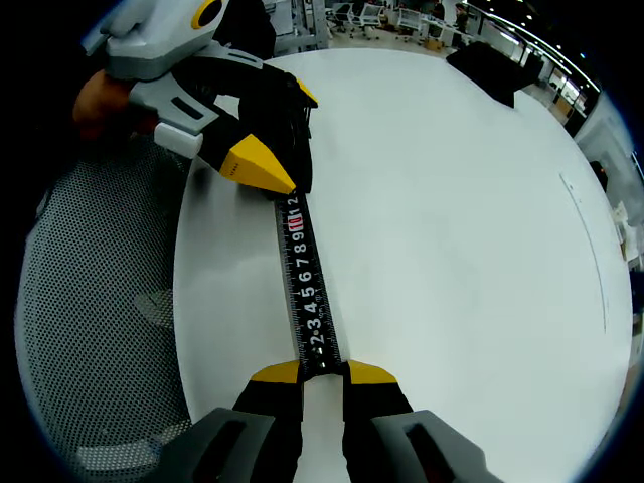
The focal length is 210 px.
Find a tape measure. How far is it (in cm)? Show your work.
Position in the image: (309, 311)
Edges: (286, 289), (323, 282)
Span in pixels = √((323 − 286)² + (289 − 282)²) = 38 px
Actual span ≈ 2.3 cm
Depth = focal length × actual span ÷ span in pixels = 210 × 2.3 ÷ 38 = 12.7 cm
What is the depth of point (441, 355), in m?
0.117
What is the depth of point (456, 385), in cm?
10.8
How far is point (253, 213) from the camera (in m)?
0.159
